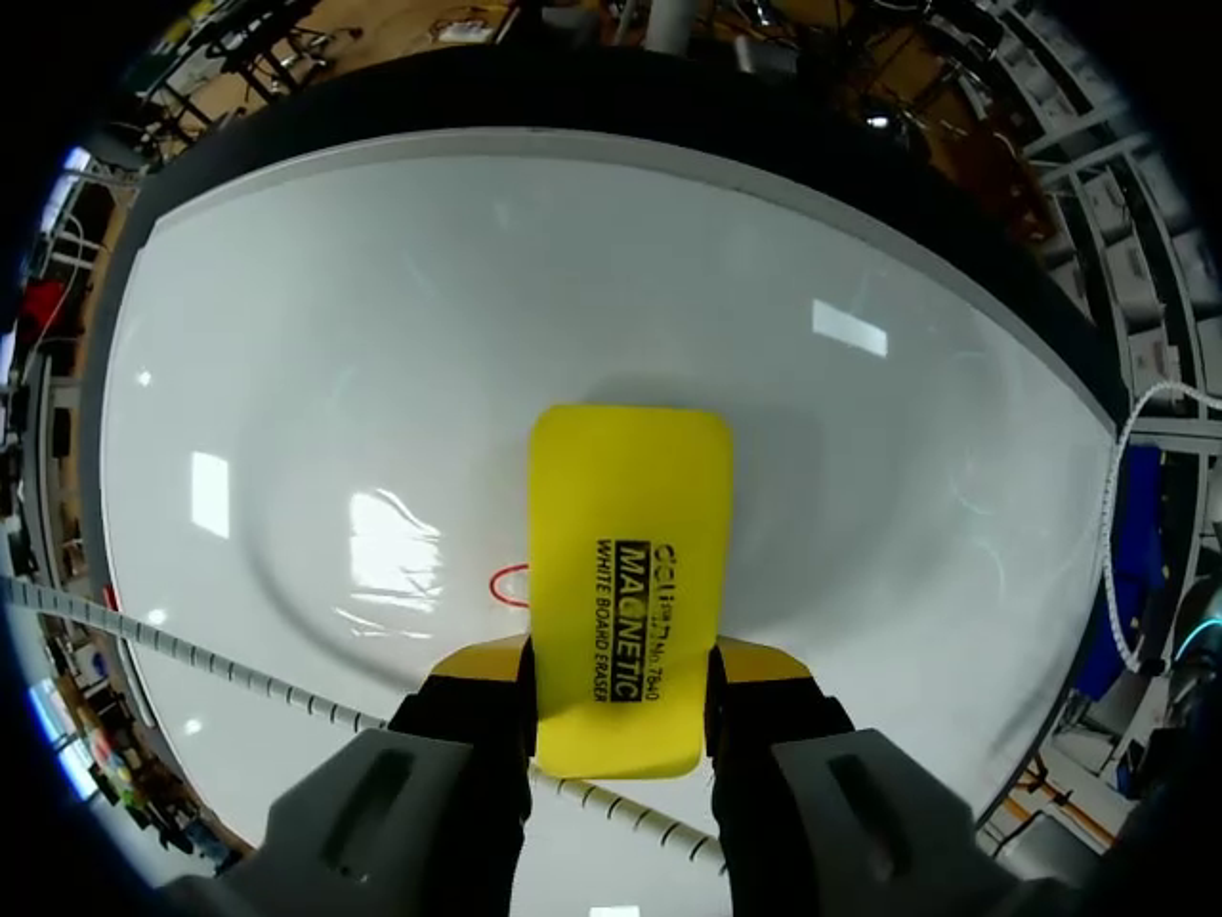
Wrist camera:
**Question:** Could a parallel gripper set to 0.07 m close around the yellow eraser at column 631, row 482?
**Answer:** Yes

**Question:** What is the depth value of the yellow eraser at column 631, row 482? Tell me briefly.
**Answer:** Roughly 0.088 m from the viewpoint.

